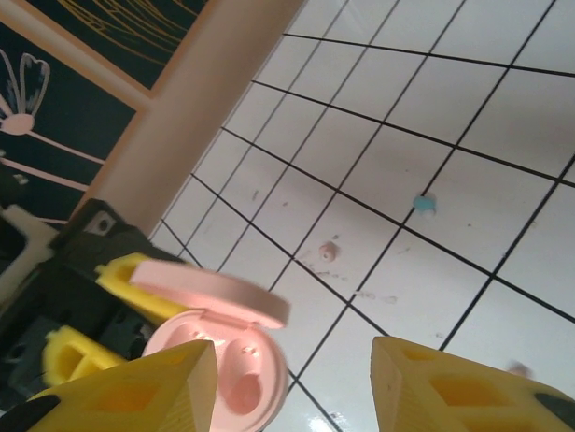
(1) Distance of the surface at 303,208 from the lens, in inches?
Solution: 18.9 in
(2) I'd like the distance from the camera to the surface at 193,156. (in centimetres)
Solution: 69.1 cm
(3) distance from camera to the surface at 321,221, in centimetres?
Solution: 45.6 cm
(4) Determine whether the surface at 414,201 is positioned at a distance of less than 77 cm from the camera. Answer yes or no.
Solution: yes
